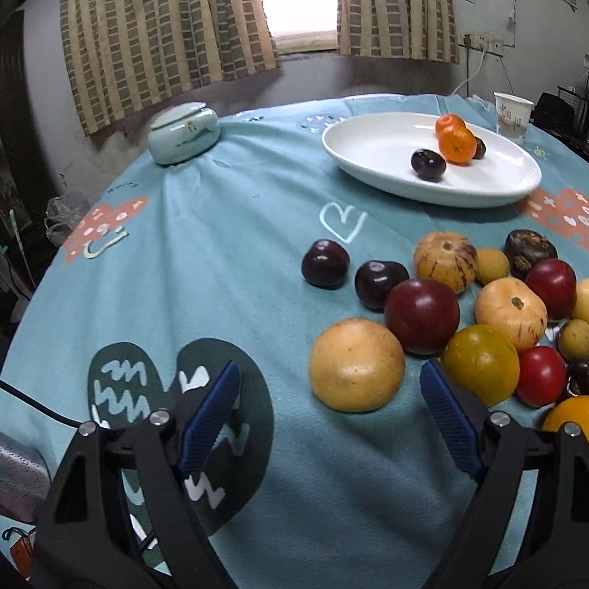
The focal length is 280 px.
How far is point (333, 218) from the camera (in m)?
0.23
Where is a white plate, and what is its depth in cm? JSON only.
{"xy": [373, 148], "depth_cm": 31.7}
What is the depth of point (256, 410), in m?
0.13
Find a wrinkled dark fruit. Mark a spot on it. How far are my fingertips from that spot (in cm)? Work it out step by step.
Where the fingertips would meet: pixel (328, 359), depth ~ 13.1 cm
Wrinkled dark fruit: pixel (378, 277), depth ~ 15.6 cm
Ahead = object depth - fingertip depth = 15.6 - 13.1 = 2.5 cm
Right of the fingertips ~ 2.8 cm
Down from the fingertips ~ -4.0 cm
Distance = sqrt(ahead**2 + right**2 + down**2) = sqrt(2.5**2 + 2.8**2 + (-4.0)**2) = 5.5 cm
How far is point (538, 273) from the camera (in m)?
0.14
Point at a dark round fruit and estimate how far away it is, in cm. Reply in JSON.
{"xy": [428, 164], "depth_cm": 23.6}
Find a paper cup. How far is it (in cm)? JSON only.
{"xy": [514, 109], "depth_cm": 30.7}
